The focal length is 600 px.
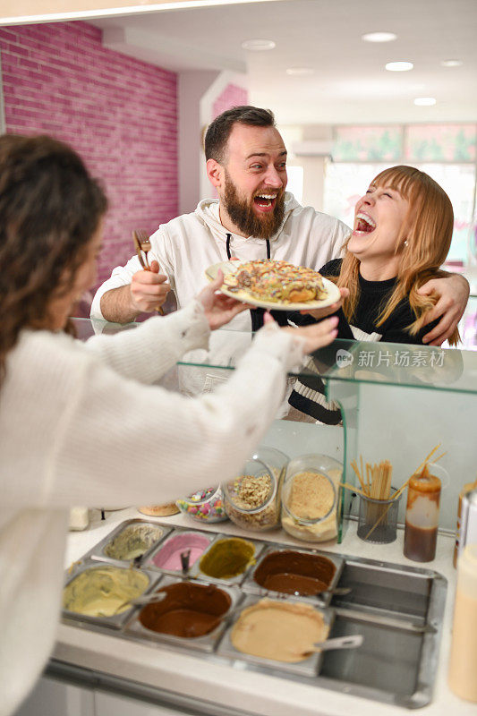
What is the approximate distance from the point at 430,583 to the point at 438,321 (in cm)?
61

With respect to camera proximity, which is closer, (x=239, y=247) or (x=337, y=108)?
(x=239, y=247)

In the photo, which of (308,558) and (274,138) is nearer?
(308,558)

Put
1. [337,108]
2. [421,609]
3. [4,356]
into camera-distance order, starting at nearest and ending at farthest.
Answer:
[4,356] < [421,609] < [337,108]

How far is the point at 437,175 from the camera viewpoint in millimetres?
9281

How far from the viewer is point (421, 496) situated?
115 centimetres

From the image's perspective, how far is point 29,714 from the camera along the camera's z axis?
1.06m

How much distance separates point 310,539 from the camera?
1.23 m

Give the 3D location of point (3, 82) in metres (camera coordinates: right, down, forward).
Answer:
(-1.52, -1.78, 3.88)

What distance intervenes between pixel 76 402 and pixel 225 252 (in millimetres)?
1453

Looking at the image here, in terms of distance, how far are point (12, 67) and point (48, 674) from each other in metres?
3.97

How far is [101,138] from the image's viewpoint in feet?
16.1

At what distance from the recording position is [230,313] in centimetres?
120

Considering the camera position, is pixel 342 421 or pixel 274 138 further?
pixel 274 138

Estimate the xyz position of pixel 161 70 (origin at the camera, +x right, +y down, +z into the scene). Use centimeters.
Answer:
(-72, -269, 562)

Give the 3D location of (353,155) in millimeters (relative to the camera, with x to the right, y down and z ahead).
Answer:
(1770, -3133, 9273)

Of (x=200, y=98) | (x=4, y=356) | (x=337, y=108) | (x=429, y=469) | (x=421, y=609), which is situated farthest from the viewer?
(x=337, y=108)

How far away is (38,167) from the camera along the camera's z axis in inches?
28.7

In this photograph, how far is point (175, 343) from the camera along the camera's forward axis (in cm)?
107

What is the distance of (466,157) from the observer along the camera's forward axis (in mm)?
9055

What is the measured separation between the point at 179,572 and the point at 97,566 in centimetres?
17

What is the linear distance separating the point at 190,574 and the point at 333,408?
46 centimetres

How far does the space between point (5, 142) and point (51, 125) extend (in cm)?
400
